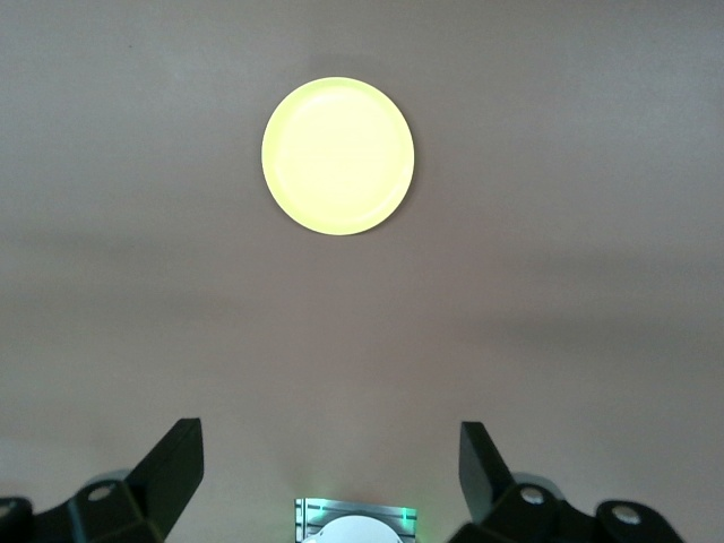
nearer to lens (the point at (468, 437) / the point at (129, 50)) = the point at (468, 437)
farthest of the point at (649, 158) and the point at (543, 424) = the point at (543, 424)
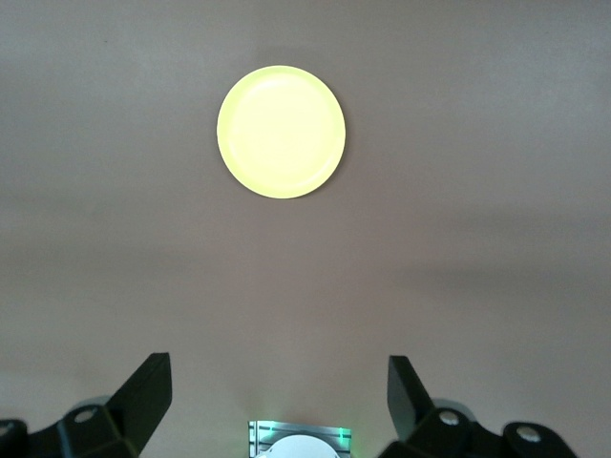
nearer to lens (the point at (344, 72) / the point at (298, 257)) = the point at (344, 72)
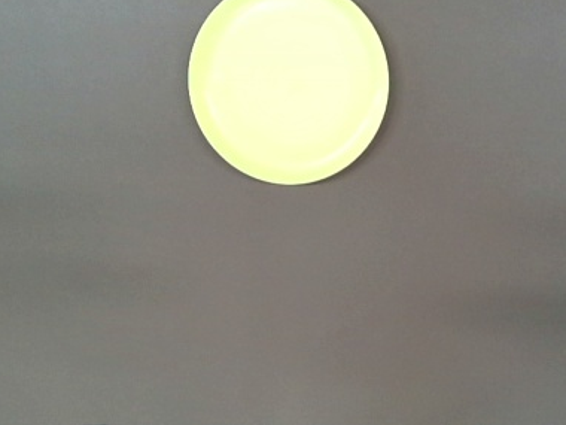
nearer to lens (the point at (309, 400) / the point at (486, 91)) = the point at (486, 91)
